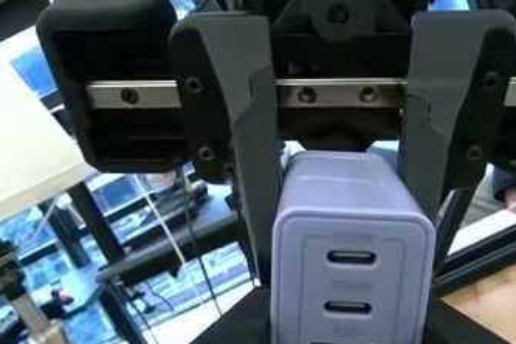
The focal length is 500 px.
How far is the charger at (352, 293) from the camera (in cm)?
8.7
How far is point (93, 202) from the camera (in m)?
1.183
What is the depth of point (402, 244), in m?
0.085
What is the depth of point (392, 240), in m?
0.085
